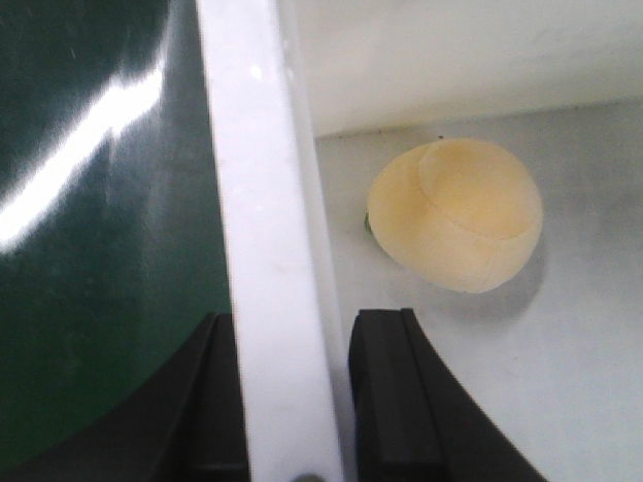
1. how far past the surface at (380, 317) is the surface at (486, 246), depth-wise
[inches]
5.3 in
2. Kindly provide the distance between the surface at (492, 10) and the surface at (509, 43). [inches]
1.3 in
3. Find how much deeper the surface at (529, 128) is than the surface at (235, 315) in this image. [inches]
9.8 in
